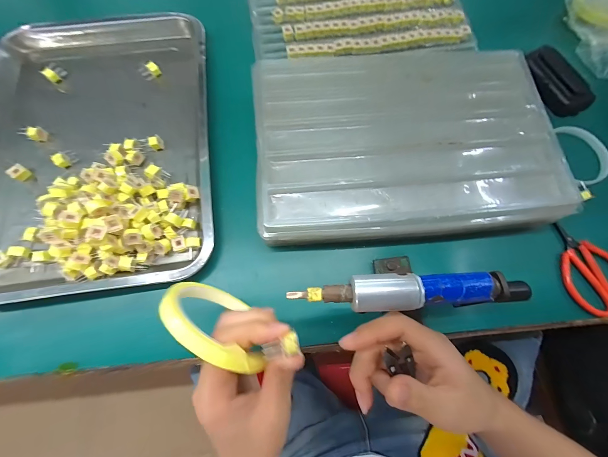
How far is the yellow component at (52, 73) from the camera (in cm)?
36.7
